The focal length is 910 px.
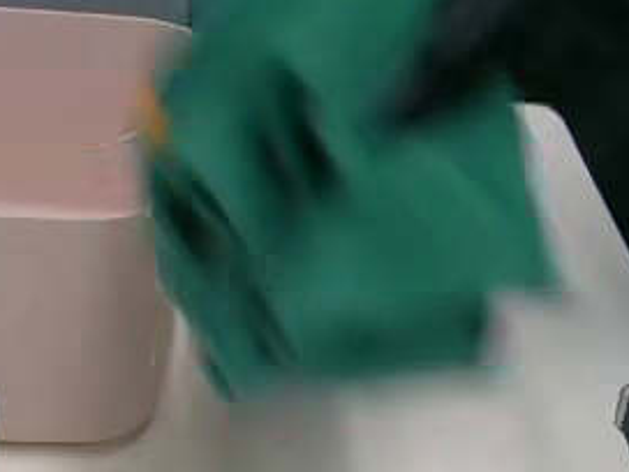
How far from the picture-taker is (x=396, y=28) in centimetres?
20.3

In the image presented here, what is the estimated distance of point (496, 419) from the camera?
0.34m

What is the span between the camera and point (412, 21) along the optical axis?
205mm

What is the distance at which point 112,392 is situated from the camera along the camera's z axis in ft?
0.91

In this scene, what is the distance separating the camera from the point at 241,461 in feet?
1.00

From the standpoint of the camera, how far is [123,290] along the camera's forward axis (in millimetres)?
254

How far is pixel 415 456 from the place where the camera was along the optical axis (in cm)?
31.6

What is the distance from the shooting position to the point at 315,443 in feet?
1.04

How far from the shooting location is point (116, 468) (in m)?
0.29
